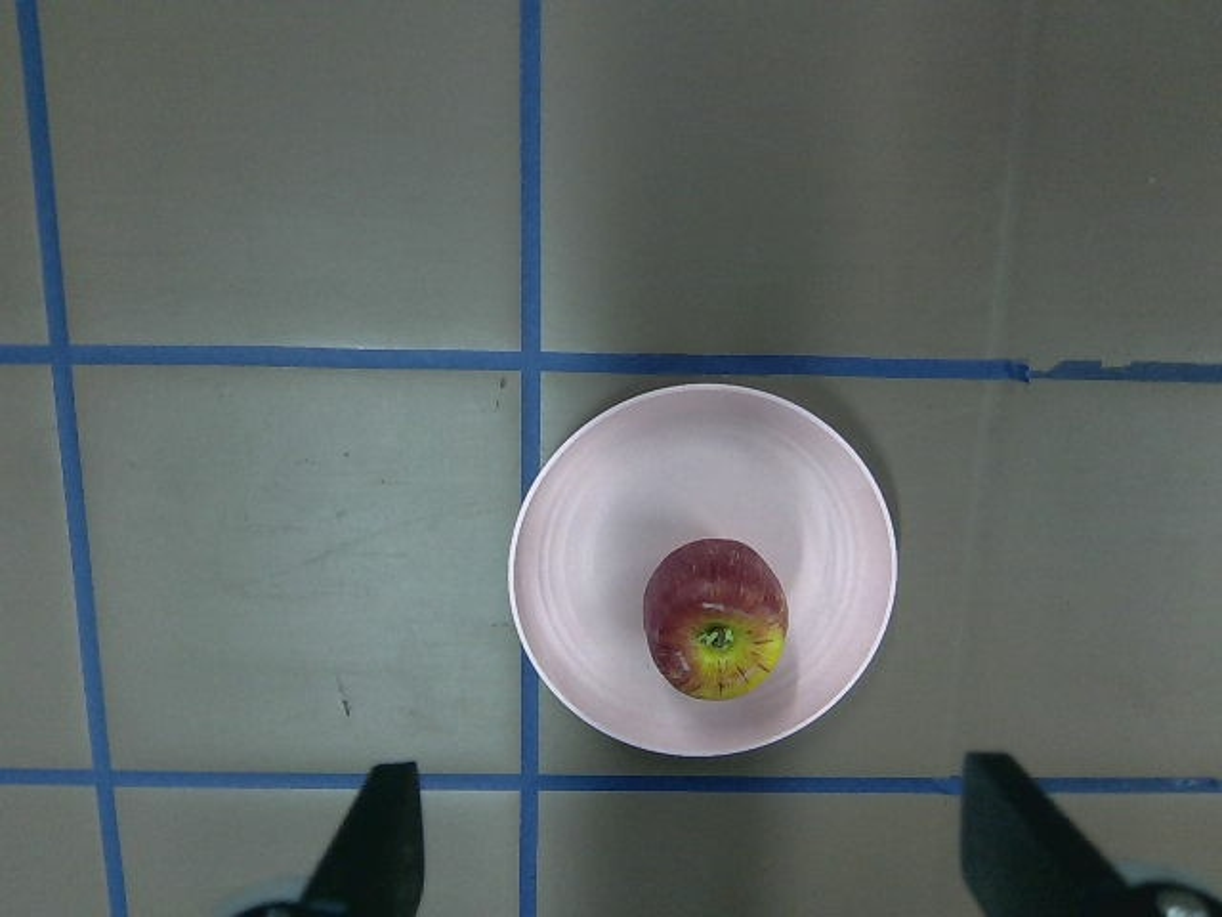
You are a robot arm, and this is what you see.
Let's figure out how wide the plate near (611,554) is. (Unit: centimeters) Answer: Approximately 20.0 centimeters.
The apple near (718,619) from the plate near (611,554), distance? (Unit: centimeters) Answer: Approximately 8.5 centimeters.
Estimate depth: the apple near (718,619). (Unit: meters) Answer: Approximately 0.411 meters.
